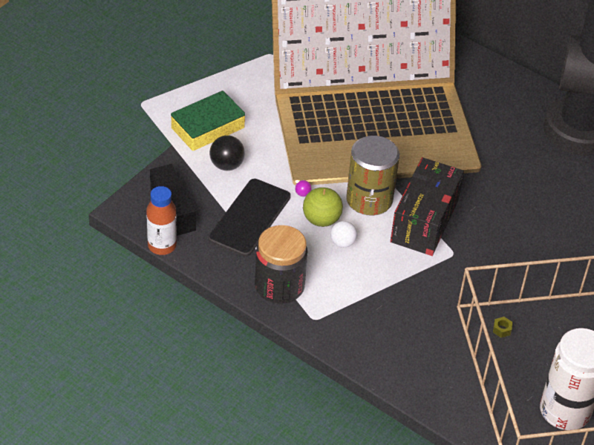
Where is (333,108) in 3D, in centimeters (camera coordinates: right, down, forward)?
(6.0, -18.9, 243.1)

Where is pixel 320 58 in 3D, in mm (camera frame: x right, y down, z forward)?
(39, -272, 2437)

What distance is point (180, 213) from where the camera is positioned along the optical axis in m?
2.21

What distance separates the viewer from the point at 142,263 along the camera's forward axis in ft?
10.19

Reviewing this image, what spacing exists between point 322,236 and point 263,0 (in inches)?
62.25

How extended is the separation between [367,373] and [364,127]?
1.615ft

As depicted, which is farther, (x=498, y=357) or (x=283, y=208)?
(x=283, y=208)

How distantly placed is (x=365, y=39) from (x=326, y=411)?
806mm

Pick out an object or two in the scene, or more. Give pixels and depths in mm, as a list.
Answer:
- laptop (367, 84): 2467 mm
- ball (303, 188): 2289 mm

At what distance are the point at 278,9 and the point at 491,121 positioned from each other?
403mm

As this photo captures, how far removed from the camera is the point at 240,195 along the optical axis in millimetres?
2292

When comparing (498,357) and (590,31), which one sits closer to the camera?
(498,357)

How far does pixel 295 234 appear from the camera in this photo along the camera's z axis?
83.37 inches

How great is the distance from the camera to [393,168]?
7.295 feet

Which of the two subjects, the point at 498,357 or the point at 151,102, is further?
the point at 151,102

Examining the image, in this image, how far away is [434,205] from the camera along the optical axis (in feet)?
7.26

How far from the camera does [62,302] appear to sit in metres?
3.02

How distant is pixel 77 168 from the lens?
10.777 ft
